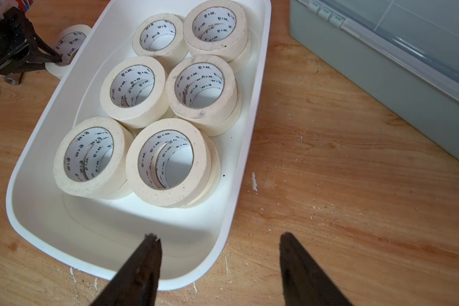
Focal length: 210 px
Say whether the arm needs to shift left or right to align with the white storage box at [120, 235]. -> left
How far is the translucent lid at [409, 57] laterally from where the fingertips are? Answer in mm. Use signs: + is left. -> -225
up or down in the picture so the gripper points at the translucent lid at [409, 57] -> up
